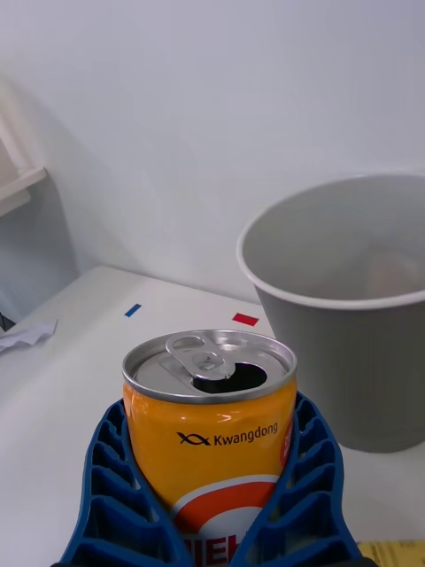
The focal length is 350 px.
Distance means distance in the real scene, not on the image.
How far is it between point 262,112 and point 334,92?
86 millimetres

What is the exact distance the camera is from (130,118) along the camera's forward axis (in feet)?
1.721

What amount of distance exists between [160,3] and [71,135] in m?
0.318

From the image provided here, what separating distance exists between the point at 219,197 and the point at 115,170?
0.219 metres

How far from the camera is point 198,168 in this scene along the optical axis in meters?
0.511

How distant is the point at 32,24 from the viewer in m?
0.524

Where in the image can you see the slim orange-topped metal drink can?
(210, 425)

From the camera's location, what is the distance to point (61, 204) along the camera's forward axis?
795mm

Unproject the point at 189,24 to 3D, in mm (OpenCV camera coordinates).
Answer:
(-24, -292, 387)

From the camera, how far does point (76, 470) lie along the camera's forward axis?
0.425 metres

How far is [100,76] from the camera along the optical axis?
51.0cm

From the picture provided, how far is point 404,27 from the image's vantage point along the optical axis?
286mm

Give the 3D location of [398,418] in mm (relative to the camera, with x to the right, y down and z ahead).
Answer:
(168, 121, 309)

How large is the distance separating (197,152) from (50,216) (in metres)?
0.528

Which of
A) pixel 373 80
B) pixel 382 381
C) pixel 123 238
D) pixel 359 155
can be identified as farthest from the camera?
pixel 123 238

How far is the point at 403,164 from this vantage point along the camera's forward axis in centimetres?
34.4

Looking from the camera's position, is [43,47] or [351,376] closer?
[351,376]

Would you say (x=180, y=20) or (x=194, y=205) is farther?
(x=194, y=205)
